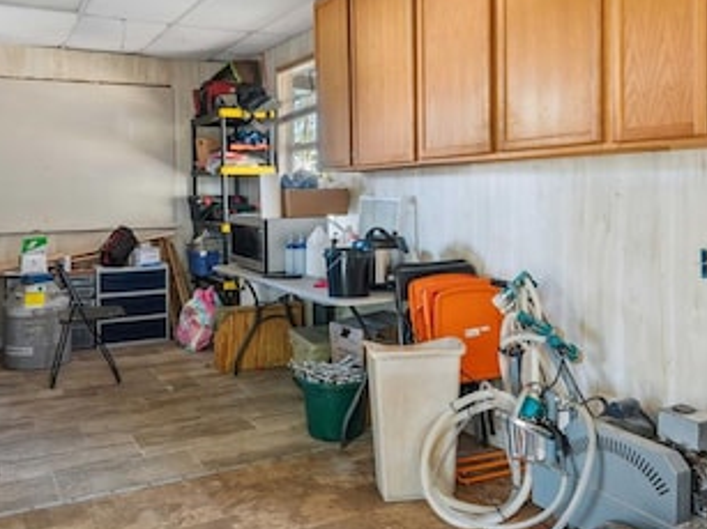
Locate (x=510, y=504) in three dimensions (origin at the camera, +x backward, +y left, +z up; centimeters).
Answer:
(-271, -61, -95)

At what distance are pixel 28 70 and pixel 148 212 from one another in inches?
65.2

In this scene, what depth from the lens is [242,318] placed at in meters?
4.99

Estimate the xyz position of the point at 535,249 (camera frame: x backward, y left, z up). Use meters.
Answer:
(-3.26, -0.87, 0.08)

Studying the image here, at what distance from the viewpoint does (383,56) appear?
11.9 ft

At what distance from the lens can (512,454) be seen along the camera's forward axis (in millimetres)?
2740

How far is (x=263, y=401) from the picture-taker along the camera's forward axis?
4266mm

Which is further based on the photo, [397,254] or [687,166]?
[397,254]

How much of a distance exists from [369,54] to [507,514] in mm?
2488

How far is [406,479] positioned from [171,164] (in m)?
4.32

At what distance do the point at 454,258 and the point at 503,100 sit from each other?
3.85 ft

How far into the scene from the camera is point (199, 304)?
18.3 ft

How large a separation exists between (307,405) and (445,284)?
1.05 metres

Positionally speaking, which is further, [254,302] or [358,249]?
[254,302]

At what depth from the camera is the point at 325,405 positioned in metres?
3.57

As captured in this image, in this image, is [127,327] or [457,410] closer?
[457,410]

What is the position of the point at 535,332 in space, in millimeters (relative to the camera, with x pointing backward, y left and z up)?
(-2872, -764, -280)

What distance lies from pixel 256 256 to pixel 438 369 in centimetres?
211

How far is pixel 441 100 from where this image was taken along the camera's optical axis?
128 inches

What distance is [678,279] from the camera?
2.58 meters

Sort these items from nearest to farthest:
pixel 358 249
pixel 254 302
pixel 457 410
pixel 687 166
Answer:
1. pixel 687 166
2. pixel 457 410
3. pixel 358 249
4. pixel 254 302

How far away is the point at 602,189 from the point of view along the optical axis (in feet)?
9.45

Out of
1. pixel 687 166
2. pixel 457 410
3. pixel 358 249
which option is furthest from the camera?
pixel 358 249
